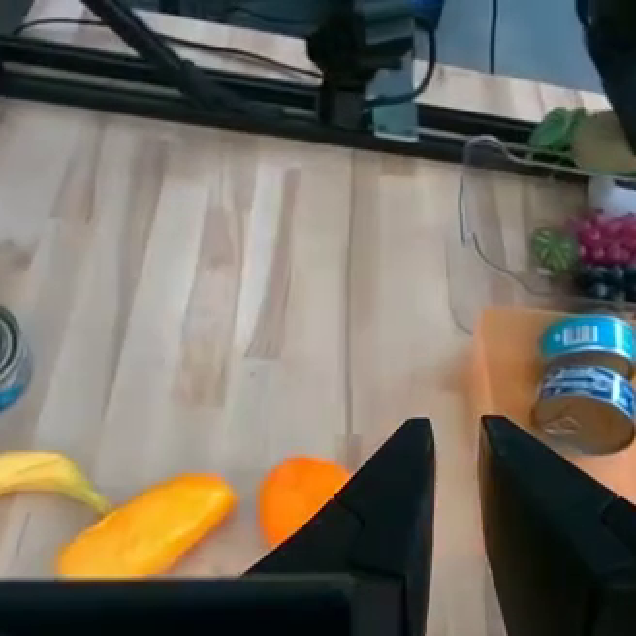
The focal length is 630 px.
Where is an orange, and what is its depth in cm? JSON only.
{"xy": [305, 481], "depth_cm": 43.5}
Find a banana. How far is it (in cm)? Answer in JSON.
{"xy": [20, 472], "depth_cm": 42.0}
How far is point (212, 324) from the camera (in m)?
0.55
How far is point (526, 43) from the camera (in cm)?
253.2
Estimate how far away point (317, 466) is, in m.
0.44
